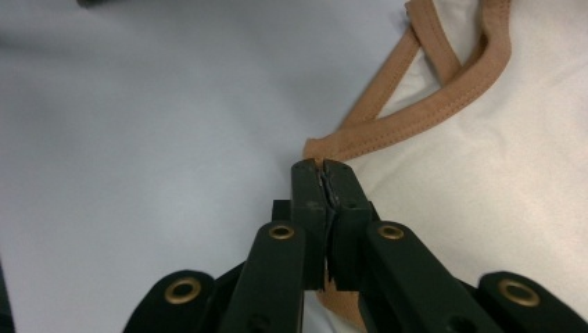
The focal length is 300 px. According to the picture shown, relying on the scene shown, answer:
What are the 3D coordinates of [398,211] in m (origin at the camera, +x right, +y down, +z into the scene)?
(0.039, 0.017, 0.112)

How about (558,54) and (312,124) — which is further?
(558,54)

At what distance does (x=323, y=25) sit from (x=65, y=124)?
12.8 cm

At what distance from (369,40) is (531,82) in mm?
78

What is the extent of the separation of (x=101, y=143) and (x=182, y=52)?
5.6 centimetres

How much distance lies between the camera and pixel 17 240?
0.11 metres

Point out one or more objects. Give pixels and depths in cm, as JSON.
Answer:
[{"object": "brown strap", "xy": [429, 110], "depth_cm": 12.5}]

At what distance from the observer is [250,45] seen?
14.7 cm

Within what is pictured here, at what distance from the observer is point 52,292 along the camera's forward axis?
0.11 metres

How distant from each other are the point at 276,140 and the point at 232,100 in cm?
3.0

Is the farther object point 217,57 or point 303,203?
point 217,57

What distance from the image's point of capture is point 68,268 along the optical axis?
109 mm

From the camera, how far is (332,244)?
8.3 centimetres

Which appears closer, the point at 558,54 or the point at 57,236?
the point at 57,236

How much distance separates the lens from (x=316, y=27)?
15.2 centimetres

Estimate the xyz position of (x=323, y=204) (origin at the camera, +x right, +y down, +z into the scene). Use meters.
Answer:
(0.009, 0.010, 0.082)

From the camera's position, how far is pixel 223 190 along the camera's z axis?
11.9 cm

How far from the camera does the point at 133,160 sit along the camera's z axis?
12.4cm
